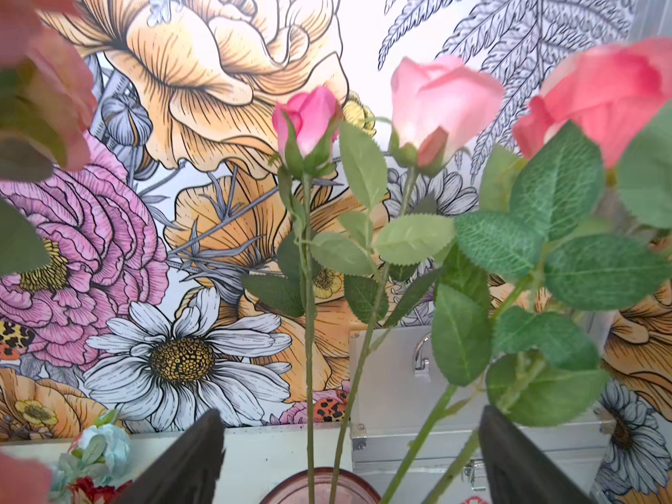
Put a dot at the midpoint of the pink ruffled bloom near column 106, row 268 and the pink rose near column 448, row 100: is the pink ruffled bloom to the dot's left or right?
left
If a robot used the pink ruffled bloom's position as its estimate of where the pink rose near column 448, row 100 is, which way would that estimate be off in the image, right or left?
left
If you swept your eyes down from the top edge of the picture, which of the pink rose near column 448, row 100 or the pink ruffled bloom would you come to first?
the pink rose
